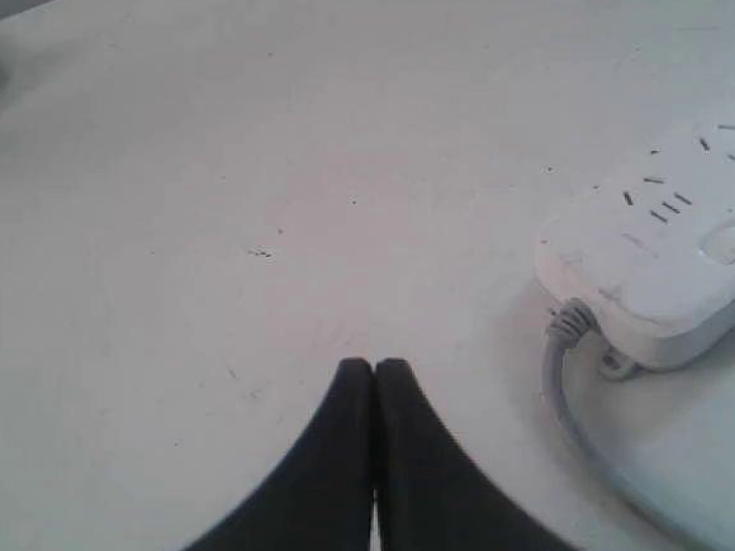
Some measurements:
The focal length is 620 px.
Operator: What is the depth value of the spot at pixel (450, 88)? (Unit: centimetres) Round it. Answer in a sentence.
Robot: The spot at pixel (450, 88) sits about 33 centimetres away.
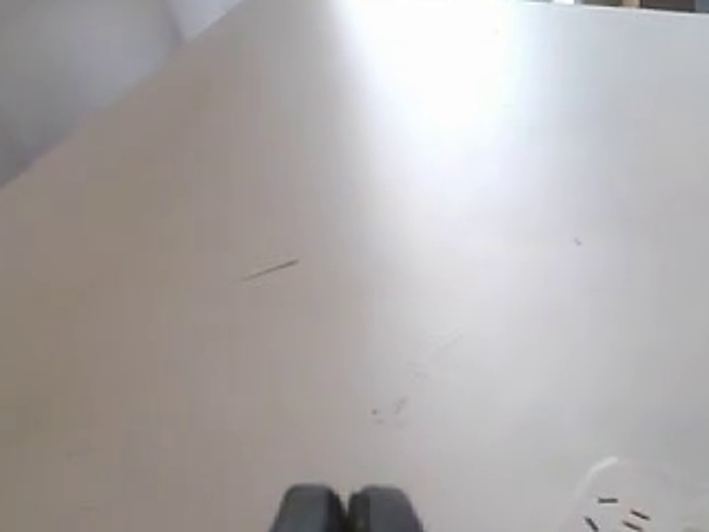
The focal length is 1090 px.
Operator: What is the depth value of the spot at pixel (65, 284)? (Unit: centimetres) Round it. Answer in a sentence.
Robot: The spot at pixel (65, 284) sits about 66 centimetres away.
